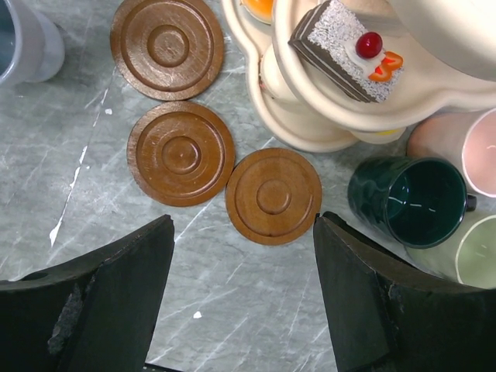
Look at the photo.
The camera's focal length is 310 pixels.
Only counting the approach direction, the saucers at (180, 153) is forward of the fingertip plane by 15 centimetres.
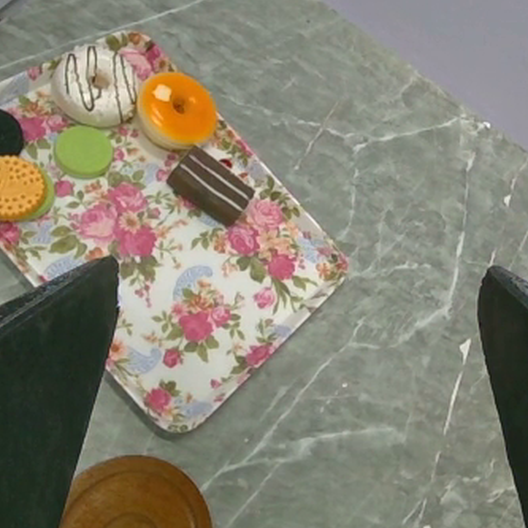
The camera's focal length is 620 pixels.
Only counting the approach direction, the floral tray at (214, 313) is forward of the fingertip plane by 16 centimetres.
